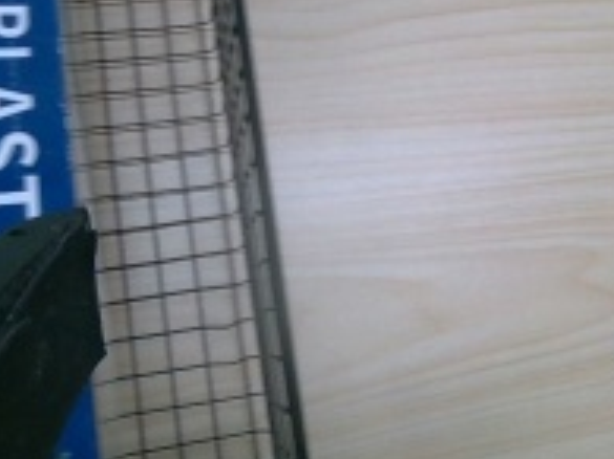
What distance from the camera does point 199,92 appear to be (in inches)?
10.37

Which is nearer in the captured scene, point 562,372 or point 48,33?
point 48,33

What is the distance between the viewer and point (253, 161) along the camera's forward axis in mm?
182

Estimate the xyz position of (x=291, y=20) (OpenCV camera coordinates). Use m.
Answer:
(-0.007, -0.085, 0.276)

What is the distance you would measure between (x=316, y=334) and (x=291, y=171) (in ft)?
0.21

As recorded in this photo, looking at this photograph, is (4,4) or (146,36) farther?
(146,36)

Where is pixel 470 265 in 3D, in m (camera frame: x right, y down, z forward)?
(0.065, 0.014, 0.272)

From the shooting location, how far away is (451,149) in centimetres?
27.9

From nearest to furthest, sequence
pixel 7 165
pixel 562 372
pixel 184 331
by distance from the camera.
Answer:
pixel 7 165 → pixel 184 331 → pixel 562 372

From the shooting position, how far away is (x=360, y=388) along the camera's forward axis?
0.26m

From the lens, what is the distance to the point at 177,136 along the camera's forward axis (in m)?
0.26

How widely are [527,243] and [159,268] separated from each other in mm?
146

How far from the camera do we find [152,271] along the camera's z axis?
0.821 ft

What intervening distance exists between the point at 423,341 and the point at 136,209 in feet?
0.39

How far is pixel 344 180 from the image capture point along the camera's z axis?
0.27 m

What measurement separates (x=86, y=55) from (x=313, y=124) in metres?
0.09

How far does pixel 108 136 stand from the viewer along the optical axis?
0.25 m

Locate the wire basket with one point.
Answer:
(250, 215)
